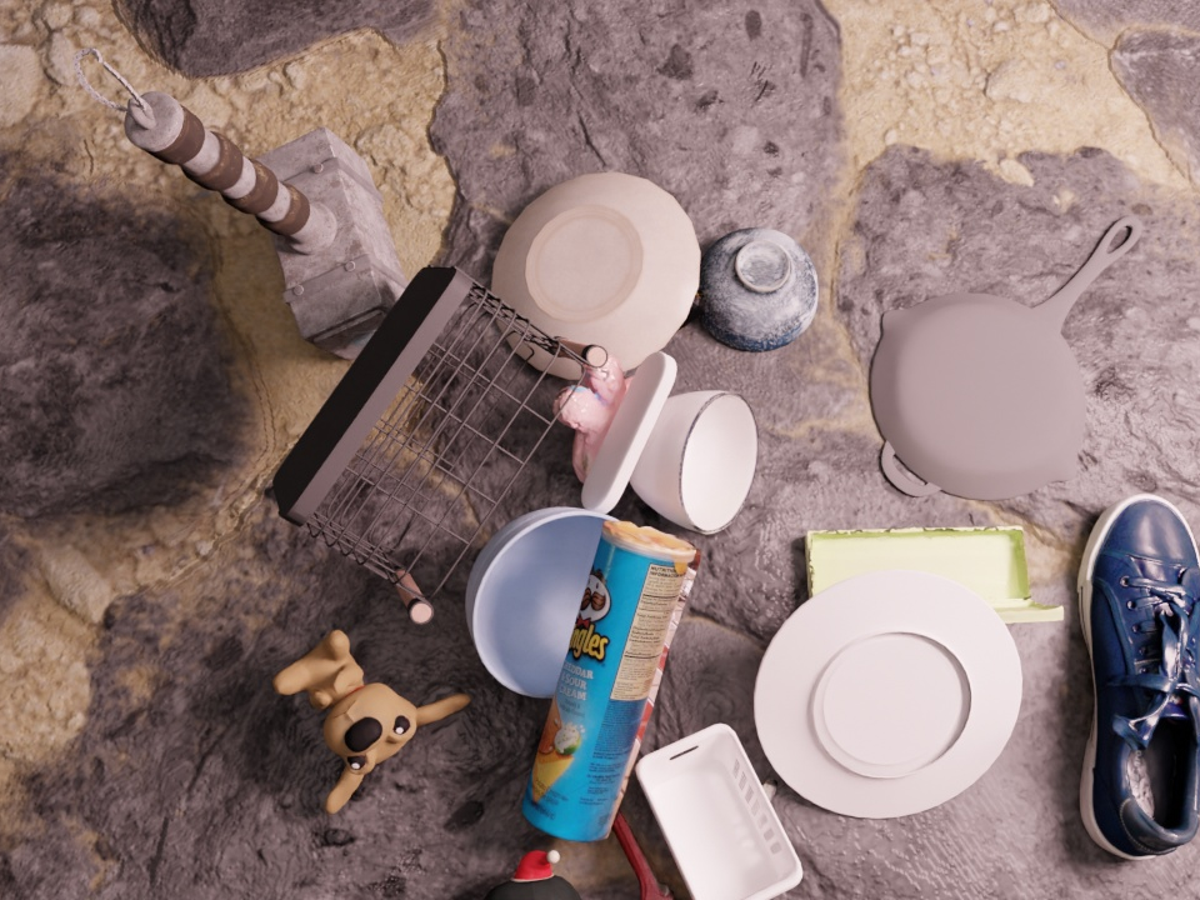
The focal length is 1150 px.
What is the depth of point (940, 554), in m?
0.90
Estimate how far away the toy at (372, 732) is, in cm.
86.1
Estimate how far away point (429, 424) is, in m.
0.79
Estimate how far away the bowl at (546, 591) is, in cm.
88.8
